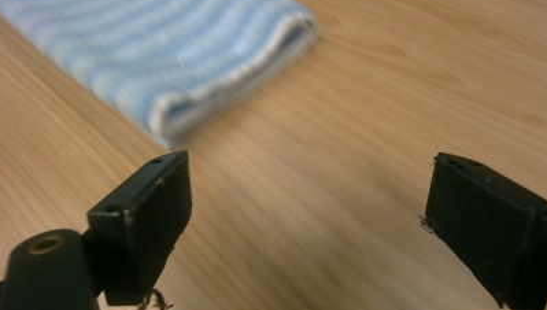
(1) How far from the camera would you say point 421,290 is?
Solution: ~4.7 inches
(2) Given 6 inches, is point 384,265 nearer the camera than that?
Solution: Yes
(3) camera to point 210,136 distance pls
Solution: ~6.3 inches
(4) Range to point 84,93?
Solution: ~6.9 inches
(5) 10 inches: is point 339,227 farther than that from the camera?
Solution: No
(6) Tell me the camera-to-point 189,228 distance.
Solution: ~5.3 inches
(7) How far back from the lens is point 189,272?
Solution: ~4.9 inches
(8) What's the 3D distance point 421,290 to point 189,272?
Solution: ~3.8 inches
